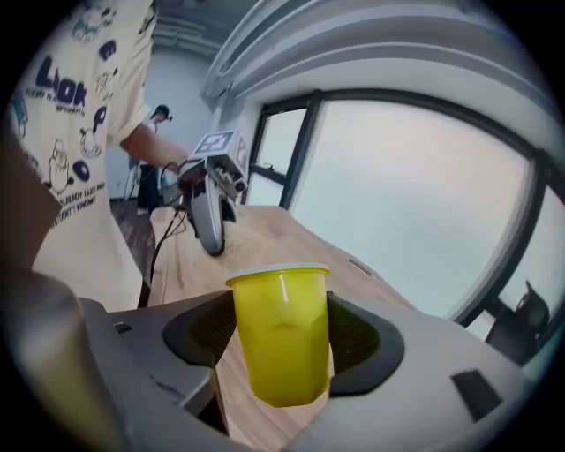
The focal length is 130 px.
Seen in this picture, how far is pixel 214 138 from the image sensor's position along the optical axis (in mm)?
172

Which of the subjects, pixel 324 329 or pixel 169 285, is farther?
pixel 169 285

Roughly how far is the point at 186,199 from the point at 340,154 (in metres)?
1.051

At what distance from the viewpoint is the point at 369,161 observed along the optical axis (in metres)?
0.743

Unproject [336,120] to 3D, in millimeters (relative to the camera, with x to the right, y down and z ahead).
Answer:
(439, -837, 860)

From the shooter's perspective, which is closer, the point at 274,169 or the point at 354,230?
the point at 354,230

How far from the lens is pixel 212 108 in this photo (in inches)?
57.09

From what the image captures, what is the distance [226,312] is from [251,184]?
187.7cm

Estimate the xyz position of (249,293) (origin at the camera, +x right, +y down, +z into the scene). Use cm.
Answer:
(-1.6, 3.4, 6.1)

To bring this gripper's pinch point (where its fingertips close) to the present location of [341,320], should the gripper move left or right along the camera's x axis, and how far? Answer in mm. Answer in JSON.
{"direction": "right", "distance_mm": 39}

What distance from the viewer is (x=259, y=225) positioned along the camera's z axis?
623 mm

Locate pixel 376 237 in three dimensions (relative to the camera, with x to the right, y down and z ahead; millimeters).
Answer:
(619, 79, 763)

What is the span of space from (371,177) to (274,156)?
3.475ft

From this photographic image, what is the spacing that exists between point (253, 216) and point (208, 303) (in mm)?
642

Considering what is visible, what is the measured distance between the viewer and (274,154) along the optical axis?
4.717 feet

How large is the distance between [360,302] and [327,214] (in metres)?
1.033

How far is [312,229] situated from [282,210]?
0.398 metres

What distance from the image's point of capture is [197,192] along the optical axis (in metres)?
0.167

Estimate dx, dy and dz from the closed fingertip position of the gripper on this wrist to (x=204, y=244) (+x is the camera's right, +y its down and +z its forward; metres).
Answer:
(-0.082, -0.030, 0.033)

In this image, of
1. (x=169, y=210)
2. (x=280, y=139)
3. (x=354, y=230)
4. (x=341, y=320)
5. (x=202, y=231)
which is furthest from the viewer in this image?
(x=280, y=139)

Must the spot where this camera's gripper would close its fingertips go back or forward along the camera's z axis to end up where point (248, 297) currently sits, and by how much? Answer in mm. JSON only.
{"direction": "back", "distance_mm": 45}

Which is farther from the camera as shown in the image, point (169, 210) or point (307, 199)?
point (307, 199)

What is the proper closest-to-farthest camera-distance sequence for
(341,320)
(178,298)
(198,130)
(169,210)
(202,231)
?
(341,320), (202,231), (178,298), (169,210), (198,130)

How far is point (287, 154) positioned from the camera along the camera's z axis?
127.9 centimetres

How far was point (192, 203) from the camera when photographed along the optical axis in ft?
0.487

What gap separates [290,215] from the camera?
2.777ft

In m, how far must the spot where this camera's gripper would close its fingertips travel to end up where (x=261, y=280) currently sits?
0.053
